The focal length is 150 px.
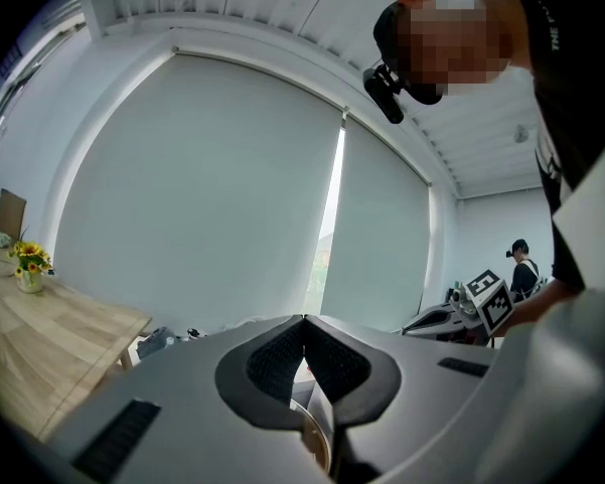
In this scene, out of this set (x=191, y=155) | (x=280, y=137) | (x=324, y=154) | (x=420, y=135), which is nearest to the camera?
(x=191, y=155)

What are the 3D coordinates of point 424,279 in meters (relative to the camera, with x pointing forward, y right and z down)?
(1.665, 1.597, 0.498)

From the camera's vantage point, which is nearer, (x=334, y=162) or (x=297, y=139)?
(x=297, y=139)

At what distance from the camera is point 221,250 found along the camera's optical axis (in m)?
0.774

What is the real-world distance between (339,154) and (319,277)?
38.57 inches

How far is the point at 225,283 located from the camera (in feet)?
2.565

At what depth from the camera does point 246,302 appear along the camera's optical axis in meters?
0.829

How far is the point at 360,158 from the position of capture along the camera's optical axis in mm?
1186

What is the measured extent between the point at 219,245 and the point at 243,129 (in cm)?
74.8

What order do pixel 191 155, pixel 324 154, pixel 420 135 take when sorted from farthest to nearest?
pixel 420 135
pixel 324 154
pixel 191 155

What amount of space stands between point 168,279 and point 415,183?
8.417ft

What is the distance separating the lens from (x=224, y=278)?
0.780m

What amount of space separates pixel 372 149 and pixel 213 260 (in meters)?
1.630

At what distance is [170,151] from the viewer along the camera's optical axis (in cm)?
62.3

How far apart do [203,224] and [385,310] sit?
5.278 feet

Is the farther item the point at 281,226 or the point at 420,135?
the point at 420,135

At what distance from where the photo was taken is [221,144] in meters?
0.754

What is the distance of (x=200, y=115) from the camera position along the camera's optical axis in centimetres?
67.9

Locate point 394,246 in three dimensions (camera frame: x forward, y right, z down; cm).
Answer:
(134.1, 88.2, 4.2)

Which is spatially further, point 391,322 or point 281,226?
point 391,322

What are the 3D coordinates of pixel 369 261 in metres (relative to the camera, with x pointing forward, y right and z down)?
(1.183, 0.551, 0.158)

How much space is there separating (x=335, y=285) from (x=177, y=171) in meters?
1.209

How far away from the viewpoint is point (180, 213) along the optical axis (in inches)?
26.46
